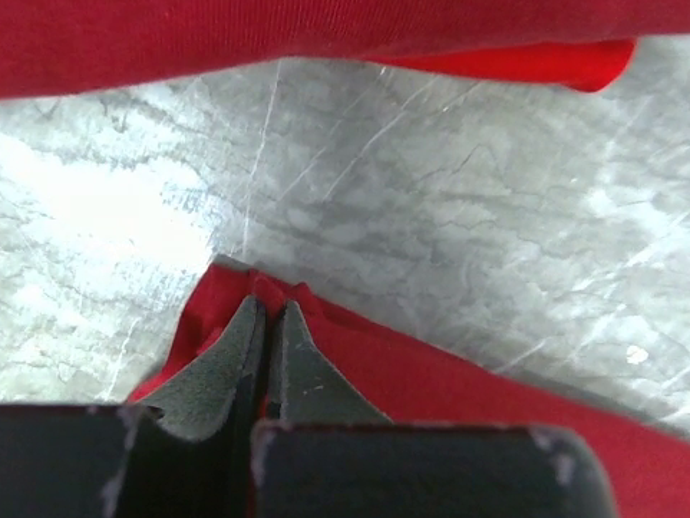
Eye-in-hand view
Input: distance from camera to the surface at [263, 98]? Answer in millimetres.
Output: Depth: 160 millimetres.
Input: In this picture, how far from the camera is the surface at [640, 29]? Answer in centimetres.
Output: Looks like 10.0 centimetres.
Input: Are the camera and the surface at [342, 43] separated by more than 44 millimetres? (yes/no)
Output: Yes.
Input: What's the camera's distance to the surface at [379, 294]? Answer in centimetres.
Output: The depth is 18.6 centimetres.
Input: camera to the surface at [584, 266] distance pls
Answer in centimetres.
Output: I'd estimate 19.0 centimetres.
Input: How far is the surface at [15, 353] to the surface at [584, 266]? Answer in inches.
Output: Approximately 7.5 inches.
